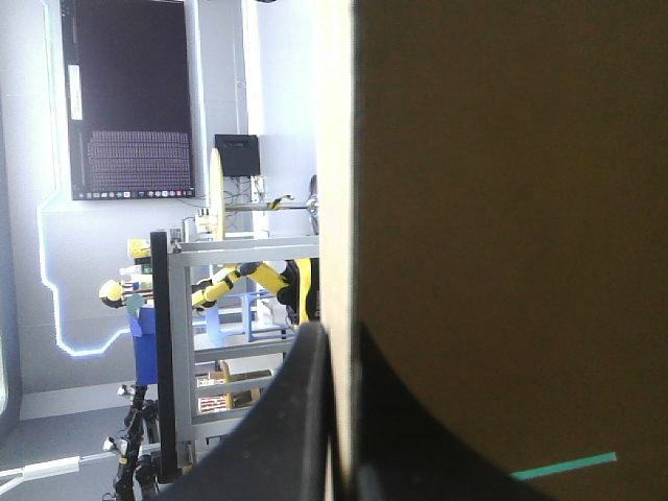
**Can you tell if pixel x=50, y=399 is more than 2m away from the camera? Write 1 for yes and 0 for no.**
1

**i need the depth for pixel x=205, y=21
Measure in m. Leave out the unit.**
4.57

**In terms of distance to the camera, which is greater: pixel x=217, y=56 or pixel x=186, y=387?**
pixel x=217, y=56

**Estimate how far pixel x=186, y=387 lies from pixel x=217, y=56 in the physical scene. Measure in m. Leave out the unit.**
3.60

